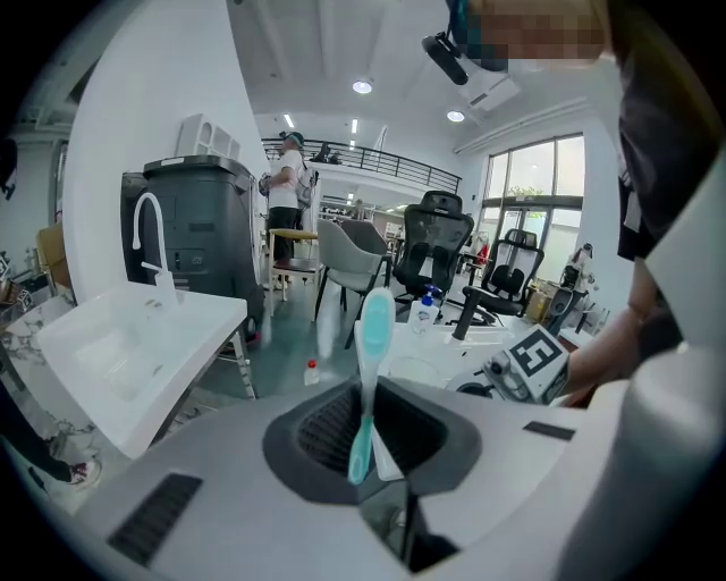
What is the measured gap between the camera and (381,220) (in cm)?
537.7

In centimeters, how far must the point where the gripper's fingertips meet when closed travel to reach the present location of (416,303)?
38.1

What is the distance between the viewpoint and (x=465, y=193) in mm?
4617

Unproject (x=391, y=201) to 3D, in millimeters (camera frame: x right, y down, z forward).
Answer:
(955, -3073, 5391)

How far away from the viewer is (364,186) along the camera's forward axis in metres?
5.133

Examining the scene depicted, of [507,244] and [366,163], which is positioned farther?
[366,163]

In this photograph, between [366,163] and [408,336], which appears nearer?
[408,336]

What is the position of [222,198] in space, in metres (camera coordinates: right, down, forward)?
(-0.659, -0.439, 0.607)

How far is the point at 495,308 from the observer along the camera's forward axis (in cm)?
117.8

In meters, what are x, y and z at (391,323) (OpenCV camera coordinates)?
(0.015, 0.017, 0.089)

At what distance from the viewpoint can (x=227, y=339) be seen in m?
0.389

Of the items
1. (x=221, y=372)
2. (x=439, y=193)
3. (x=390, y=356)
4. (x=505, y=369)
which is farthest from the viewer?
(x=439, y=193)

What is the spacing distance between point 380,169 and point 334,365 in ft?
19.473

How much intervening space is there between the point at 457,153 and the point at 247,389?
725.6 centimetres

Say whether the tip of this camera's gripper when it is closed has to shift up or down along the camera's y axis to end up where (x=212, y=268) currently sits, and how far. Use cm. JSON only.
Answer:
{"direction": "up", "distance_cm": 16.7}

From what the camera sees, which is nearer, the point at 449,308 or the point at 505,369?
the point at 505,369

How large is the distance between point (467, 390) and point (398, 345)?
0.263 m

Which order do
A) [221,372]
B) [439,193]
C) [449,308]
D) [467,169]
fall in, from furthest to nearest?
[467,169]
[449,308]
[439,193]
[221,372]

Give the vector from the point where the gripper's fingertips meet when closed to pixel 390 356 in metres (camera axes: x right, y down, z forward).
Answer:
(0.060, 0.113, 0.306)

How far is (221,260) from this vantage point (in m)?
0.692

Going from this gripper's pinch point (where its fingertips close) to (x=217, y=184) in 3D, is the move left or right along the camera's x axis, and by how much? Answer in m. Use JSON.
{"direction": "left", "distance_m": 0.680}

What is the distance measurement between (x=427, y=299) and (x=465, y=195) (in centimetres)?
607.6

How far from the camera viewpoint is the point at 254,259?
3.432 feet

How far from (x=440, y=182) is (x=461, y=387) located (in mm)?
6429

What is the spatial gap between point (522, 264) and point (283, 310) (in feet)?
7.398

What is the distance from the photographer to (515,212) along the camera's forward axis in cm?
335.1

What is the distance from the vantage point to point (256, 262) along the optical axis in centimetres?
110.3
